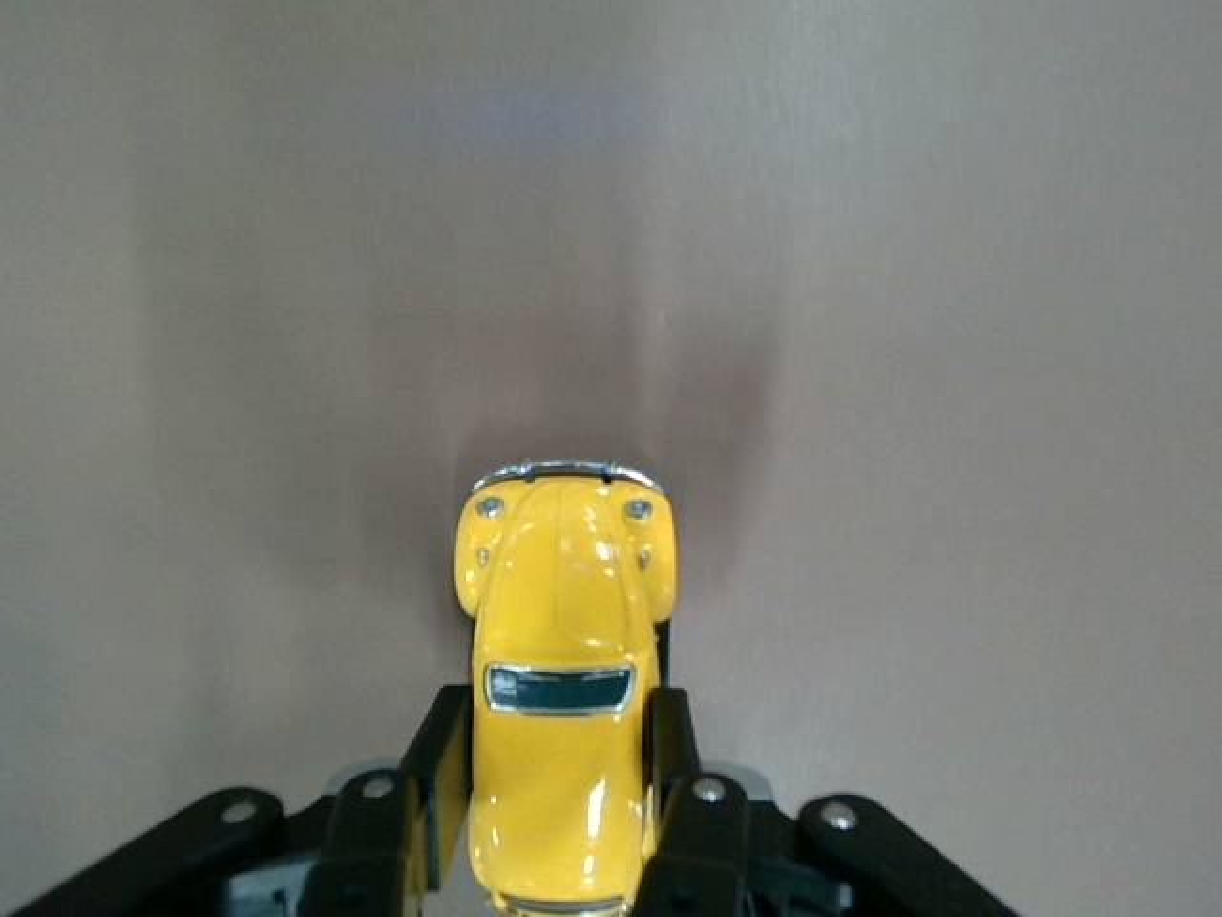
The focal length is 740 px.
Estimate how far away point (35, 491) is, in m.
0.161
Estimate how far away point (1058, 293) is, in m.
0.156
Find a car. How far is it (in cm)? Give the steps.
Position in the image: (558, 707)
Edges: (474, 688), (653, 688)
Span in the image = 653 - 474 = 179 px
Physical span ≈ 3.5 cm
Distance from the camera = focal length × physical span / span in the image = 740 × 3.5 / 179 = 14.5 cm
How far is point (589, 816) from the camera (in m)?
0.142
